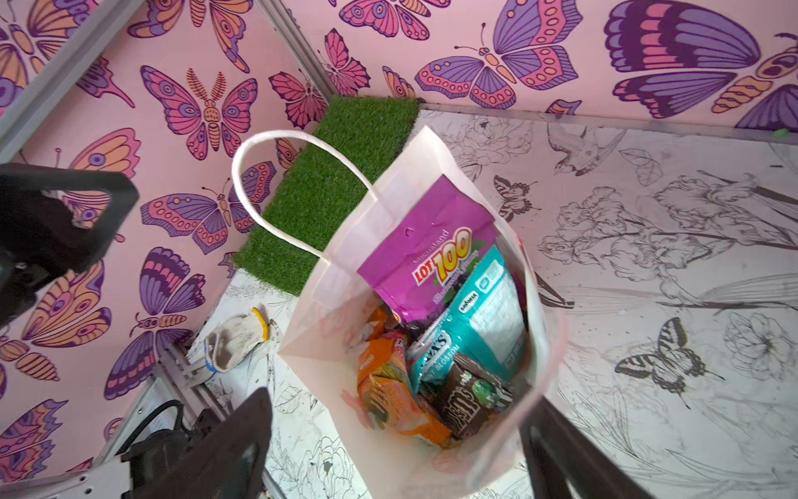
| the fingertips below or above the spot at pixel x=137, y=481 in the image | above |
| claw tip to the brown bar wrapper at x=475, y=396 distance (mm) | 168 |
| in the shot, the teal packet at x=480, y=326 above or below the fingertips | above |
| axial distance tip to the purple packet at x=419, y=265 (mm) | 154 |
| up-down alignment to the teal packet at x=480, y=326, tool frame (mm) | down: 79 |
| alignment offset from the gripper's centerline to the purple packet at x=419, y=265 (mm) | right: 23 / down: 40 |
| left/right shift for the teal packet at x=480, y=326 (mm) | right: 75 |
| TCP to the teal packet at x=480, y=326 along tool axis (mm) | 125 |
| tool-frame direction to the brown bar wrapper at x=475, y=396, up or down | down |
